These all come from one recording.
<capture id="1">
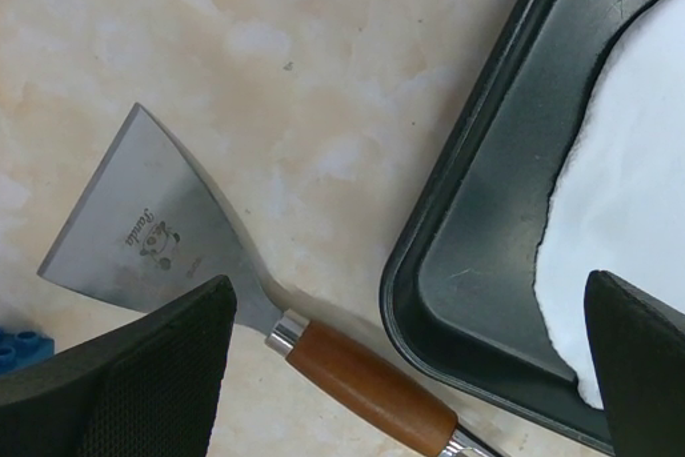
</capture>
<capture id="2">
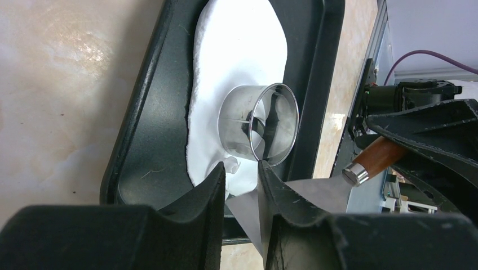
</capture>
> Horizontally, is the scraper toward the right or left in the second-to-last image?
left
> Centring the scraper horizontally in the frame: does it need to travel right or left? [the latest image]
left
